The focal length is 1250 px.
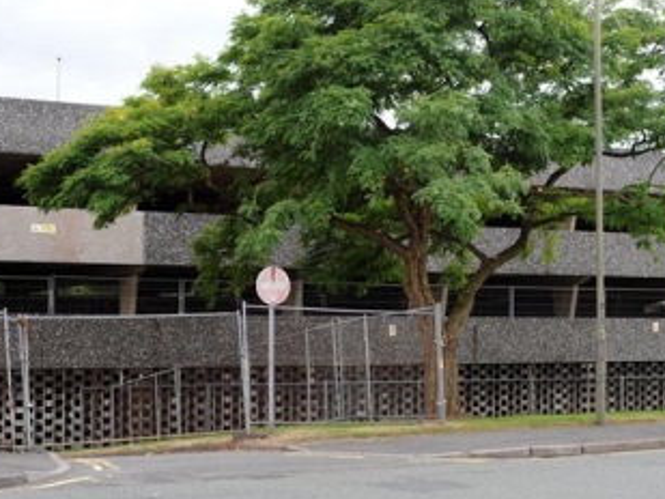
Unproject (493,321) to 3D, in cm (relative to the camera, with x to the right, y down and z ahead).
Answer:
(434, 194, 3355)

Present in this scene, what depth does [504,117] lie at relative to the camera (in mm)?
20869

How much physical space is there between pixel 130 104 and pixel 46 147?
3889mm

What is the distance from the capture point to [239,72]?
23.4 m

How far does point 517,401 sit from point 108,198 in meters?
16.1

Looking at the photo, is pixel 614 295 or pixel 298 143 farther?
pixel 614 295

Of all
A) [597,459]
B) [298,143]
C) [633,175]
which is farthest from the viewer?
[633,175]

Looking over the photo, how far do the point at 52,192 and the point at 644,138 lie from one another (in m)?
11.6

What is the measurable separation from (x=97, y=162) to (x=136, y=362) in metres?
6.19

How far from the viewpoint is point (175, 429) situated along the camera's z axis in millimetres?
27924

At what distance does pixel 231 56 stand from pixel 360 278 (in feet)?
22.6

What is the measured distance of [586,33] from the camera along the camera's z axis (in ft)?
74.4

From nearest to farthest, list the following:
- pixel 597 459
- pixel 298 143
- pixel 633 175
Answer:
1. pixel 597 459
2. pixel 298 143
3. pixel 633 175

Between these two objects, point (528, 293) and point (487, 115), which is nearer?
point (487, 115)

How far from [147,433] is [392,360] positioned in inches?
229

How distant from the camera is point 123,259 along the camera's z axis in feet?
95.4

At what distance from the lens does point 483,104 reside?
21.2m

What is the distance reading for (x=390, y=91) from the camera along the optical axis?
70.3 ft

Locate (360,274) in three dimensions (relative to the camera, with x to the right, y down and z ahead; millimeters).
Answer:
(603, 533, 26946)

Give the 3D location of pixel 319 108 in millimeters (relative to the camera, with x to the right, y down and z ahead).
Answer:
(-204, -2257, 20187)

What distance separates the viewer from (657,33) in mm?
23756

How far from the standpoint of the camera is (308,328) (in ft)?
86.0

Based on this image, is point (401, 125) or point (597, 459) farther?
point (401, 125)
